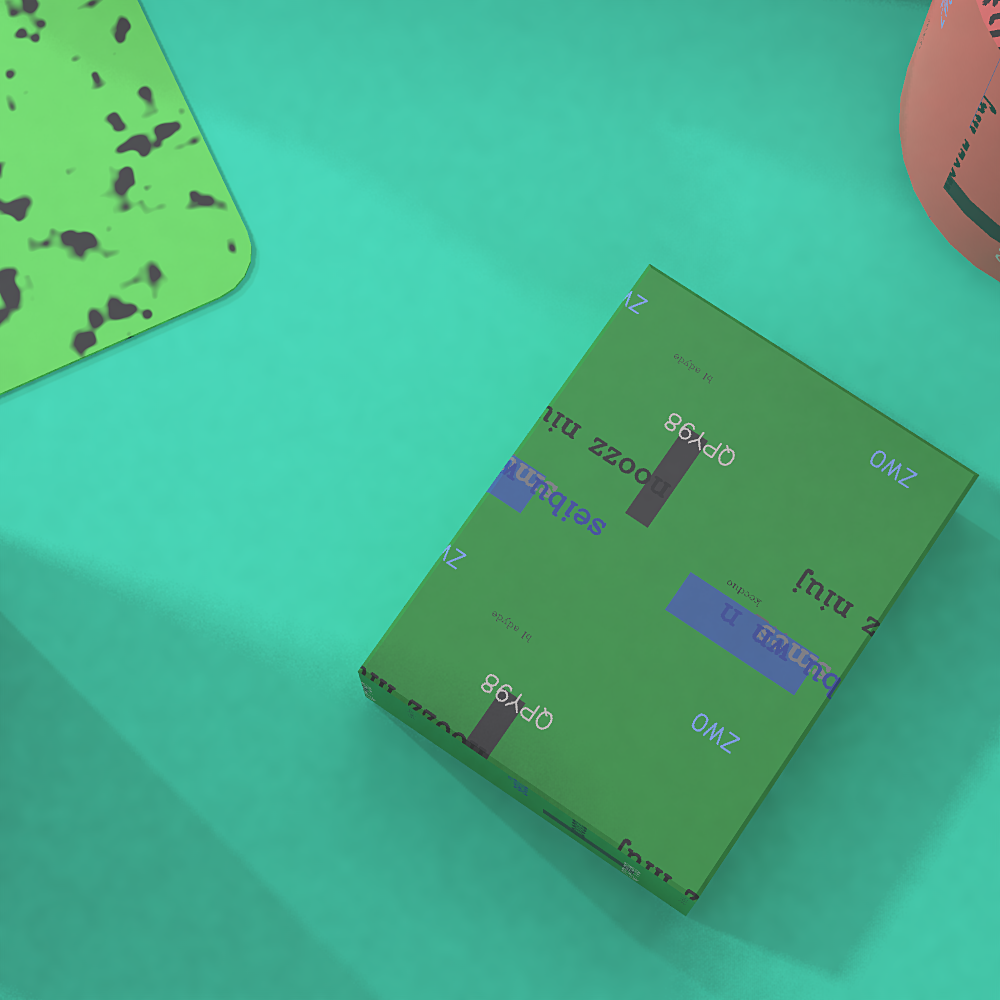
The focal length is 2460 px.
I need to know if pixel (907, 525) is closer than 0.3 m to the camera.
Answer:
nope
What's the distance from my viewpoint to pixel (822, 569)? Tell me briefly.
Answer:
Pixel (822, 569) is at a depth of 0.437 m.
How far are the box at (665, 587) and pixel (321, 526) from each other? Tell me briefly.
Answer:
The actual distance between the box at (665, 587) and pixel (321, 526) is close to 0.071 m.
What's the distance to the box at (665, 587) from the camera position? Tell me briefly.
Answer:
The depth of the box at (665, 587) is 0.436 m.
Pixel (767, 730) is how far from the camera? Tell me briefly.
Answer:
Pixel (767, 730) sits 0.429 m from the camera.
